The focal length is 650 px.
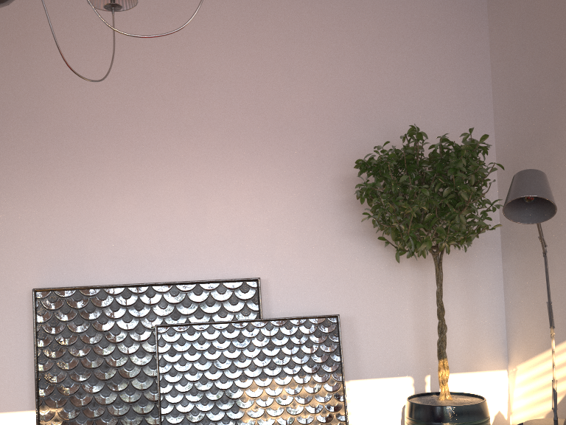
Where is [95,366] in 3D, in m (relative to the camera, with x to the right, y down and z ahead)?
(-1.02, 0.83, 3.44)

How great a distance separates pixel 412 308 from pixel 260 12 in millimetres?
1960

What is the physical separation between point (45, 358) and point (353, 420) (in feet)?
5.85

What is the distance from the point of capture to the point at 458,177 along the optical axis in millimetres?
3318

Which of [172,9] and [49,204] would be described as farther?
[172,9]

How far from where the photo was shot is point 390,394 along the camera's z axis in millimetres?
3811

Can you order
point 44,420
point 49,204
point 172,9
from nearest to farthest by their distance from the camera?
point 44,420, point 49,204, point 172,9

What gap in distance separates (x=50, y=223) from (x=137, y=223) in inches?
18.9

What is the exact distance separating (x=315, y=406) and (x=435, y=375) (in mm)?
820

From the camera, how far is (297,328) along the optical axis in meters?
3.59

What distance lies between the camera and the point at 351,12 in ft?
13.2

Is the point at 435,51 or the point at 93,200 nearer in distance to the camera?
the point at 93,200

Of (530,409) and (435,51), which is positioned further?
(435,51)

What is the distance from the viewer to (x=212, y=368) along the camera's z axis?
136 inches

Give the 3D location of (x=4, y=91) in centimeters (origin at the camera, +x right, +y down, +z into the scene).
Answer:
(-155, -68, 362)

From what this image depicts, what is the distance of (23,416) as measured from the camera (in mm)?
3443

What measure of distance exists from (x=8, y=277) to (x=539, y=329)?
294cm

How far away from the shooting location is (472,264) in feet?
13.1

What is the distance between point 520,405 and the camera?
12.5 ft

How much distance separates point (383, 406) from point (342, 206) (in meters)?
1.20

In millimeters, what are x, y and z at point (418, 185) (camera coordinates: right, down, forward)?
(727, -141, 3569)

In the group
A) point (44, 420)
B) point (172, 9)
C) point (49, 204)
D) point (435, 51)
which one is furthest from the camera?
point (435, 51)

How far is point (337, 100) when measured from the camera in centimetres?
395
